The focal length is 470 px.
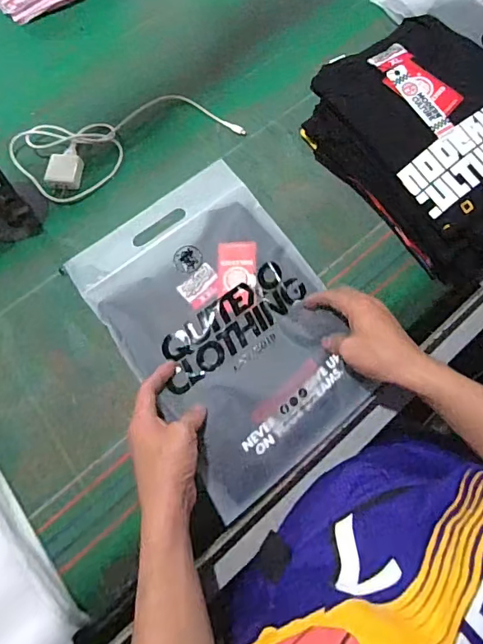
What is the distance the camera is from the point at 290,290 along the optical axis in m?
0.581

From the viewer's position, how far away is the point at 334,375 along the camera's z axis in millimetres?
565

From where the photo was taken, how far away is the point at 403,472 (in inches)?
20.17

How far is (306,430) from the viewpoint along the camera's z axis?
22.42 inches

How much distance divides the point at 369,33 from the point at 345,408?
535 mm

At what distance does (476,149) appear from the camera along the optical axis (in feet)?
1.617

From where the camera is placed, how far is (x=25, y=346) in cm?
62.6

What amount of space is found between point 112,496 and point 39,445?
0.101 meters

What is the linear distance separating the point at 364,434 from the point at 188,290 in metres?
0.267

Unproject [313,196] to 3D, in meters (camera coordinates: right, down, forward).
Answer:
(0.100, -0.175, 0.613)

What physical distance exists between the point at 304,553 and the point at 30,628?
0.875 feet

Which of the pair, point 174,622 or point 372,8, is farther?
point 372,8

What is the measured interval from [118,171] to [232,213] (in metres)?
0.176

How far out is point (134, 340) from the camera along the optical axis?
1.932 feet

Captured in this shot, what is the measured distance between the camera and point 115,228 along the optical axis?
634 millimetres

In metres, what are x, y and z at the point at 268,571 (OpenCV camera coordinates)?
(0.030, 0.211, 0.497)

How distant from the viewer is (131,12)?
0.672 metres

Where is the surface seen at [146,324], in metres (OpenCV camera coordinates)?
(-0.109, -0.008, 0.591)

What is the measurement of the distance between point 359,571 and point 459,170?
1.301ft
